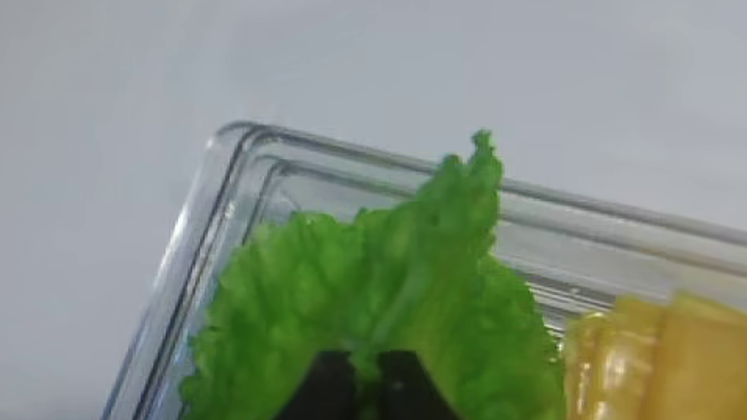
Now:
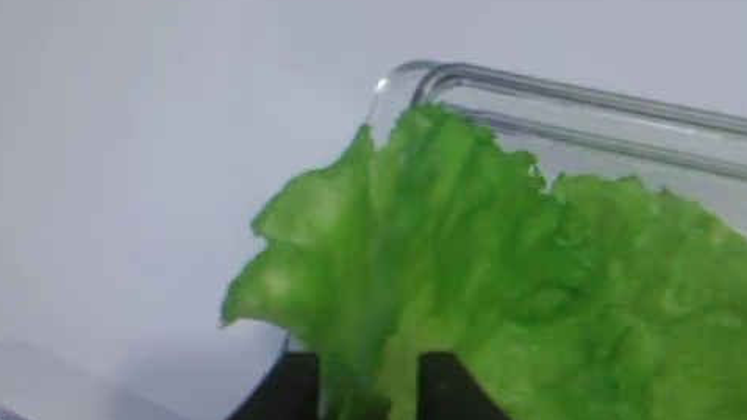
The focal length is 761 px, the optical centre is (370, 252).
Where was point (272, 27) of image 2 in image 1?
[133, 85]
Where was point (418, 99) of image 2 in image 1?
[239, 152]
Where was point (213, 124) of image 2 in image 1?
[79, 169]
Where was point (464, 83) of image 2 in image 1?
[279, 140]
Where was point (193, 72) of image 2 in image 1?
[60, 123]
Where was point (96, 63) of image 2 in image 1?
out of view
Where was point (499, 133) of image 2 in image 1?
[309, 179]
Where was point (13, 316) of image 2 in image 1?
out of view
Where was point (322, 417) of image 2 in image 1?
moved
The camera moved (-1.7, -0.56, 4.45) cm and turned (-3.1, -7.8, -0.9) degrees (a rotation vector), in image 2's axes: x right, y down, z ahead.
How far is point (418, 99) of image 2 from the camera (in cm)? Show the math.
Match in image 1: (239, 152)
Lens distortion: small
With the camera's turn undone = (239, 152) rotated by (3.1, 7.8, 0.9) degrees = (345, 110)
Parallax in x = 345 - 418 = -73 px
Pixels from centre = 345 - 370 = -25 px
Depth = (focal length * move right - pixels from centre * move ahead) / parallax = (761 * (-1.7) - (-25) * 4.45) / (-73) = (-1293.7 - (-111.25)) / (-73) = -1182.45 / (-73) = 16.2 cm
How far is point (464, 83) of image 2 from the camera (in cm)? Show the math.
Match in image 1: (279, 140)
Lens distortion: small
With the camera's turn undone = (279, 140) rotated by (3.1, 7.8, 0.9) degrees = (385, 98)
Parallax in x = 385 - 464 = -79 px
Pixels from centre = 385 - 370 = 15 px
Depth = (focal length * move right - pixels from centre * move ahead) / parallax = (761 * (-1.7) - 15 * 4.45) / (-79) = (-1293.7 - 66.75) / (-79) = -1360.45 / (-79) = 17.2 cm
